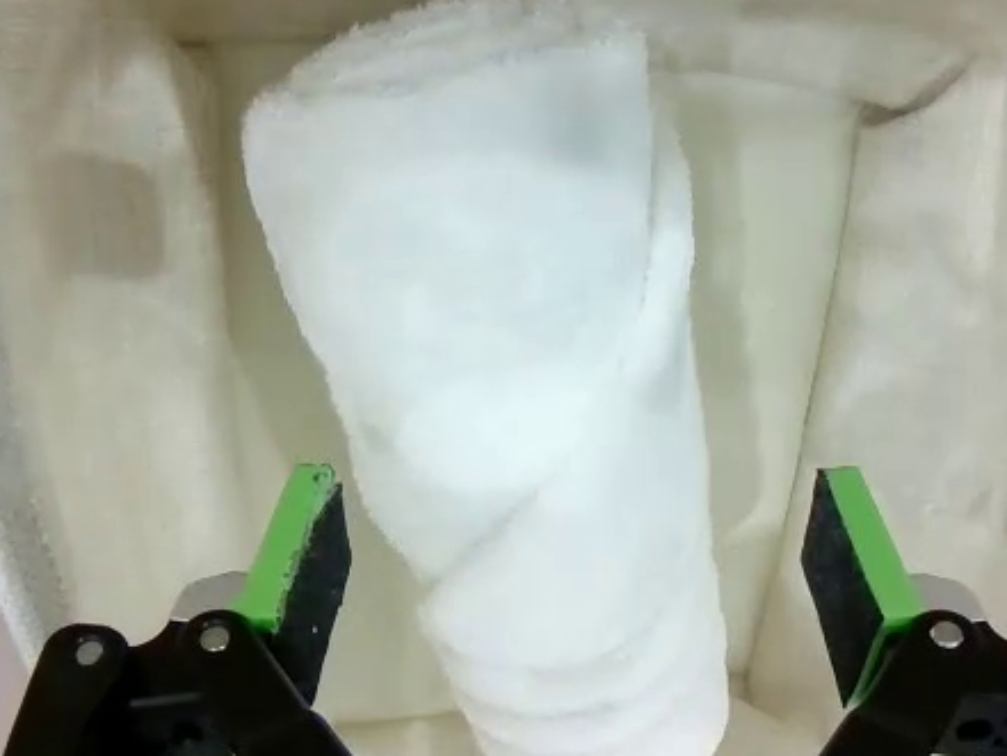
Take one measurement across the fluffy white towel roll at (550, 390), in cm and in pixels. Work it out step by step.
Physical size ≈ 6.9 cm
Edges: (350, 458), (692, 342)
Size in pixels = √((692 - 350)² + (458 - 342)²) = 361 px
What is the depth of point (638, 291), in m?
0.146
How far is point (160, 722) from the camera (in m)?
0.085
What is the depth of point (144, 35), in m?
0.146
